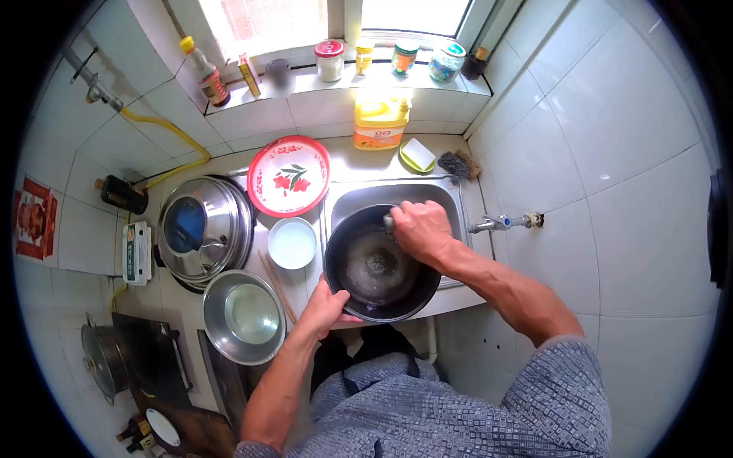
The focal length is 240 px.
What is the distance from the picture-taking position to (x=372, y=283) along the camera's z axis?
0.577m

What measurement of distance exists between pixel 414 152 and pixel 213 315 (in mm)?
782

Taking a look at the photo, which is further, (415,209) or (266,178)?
(266,178)

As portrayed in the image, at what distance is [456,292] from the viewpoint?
2.236ft

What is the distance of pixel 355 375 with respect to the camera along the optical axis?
47.8cm

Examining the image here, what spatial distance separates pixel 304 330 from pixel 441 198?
58.0 centimetres

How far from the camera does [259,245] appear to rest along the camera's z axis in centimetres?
64.8

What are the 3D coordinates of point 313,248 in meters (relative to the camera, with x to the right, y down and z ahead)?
(-0.152, 0.049, 0.616)

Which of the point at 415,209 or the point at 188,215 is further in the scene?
the point at 188,215

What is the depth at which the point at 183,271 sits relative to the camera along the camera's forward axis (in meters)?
0.559

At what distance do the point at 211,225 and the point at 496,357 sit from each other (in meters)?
1.042

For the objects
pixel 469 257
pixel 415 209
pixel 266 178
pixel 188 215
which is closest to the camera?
pixel 469 257

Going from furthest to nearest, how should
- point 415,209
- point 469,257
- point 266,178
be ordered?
point 266,178 > point 415,209 > point 469,257

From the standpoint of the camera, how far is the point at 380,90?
0.512 meters

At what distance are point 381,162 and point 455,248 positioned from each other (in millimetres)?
456

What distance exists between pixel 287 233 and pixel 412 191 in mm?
400

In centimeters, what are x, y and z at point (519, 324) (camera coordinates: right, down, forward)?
(23.0, 14.7, 28.8)

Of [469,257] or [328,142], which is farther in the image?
[328,142]

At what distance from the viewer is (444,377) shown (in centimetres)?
121.6

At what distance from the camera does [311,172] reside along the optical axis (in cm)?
68.5

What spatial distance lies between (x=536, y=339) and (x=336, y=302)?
340mm

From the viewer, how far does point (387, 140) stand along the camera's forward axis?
67.2 centimetres

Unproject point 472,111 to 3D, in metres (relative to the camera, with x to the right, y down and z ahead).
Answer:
(0.328, -0.383, 0.639)
